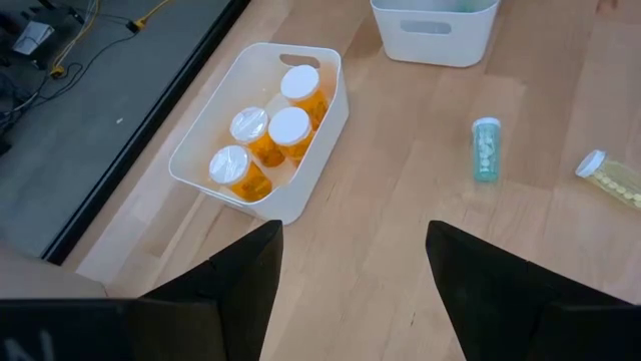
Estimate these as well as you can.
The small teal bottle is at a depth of 33.3 cm.
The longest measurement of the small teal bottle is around 6.7 cm.
